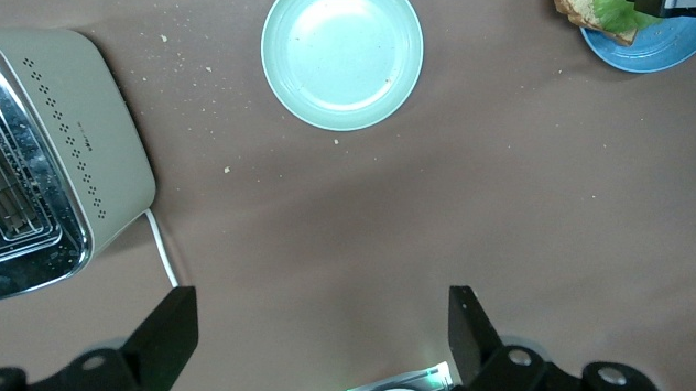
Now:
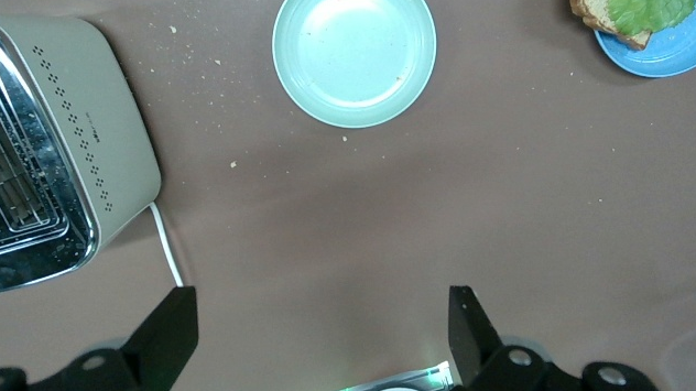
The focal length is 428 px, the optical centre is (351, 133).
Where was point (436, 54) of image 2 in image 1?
[424, 55]
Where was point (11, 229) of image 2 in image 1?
[6, 238]
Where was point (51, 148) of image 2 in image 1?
[42, 157]
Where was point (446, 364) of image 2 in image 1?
[445, 364]
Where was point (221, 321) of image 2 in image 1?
[220, 325]
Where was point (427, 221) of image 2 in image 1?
[421, 222]
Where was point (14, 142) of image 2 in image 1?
[6, 152]
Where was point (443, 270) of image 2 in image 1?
[440, 271]
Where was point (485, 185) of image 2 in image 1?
[477, 184]
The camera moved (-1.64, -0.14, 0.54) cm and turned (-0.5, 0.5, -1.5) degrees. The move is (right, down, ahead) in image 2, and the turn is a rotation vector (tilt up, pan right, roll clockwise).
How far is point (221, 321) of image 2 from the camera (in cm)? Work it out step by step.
Match in image 1: (220, 325)
Lens distortion: small
Without the rotation = (220, 325) rotated by (0.5, -0.5, 1.5) degrees = (211, 318)
Parallax in x = 211 - 221 = -10 px
Pixels from centre = 211 - 351 = -140 px
Depth = (focal length * move right - pixels from centre * move ahead) / parallax = (428 * (-1.64) - (-140) * 0.54) / (-10) = (-701.92 - (-75.6)) / (-10) = -626.32 / (-10) = 62.6 cm
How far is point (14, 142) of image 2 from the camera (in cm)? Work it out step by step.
Match in image 1: (6, 152)
Lens distortion: small
Without the rotation = (6, 152) rotated by (0.5, -0.5, 1.5) degrees = (0, 139)
Parallax in x = 0 - 14 = -14 px
Pixels from centre = 0 - 351 = -351 px
Depth = (focal length * move right - pixels from centre * move ahead) / parallax = (428 * (-1.64) - (-351) * 0.54) / (-14) = (-701.92 - (-189.54)) / (-14) = -512.38 / (-14) = 36.6 cm
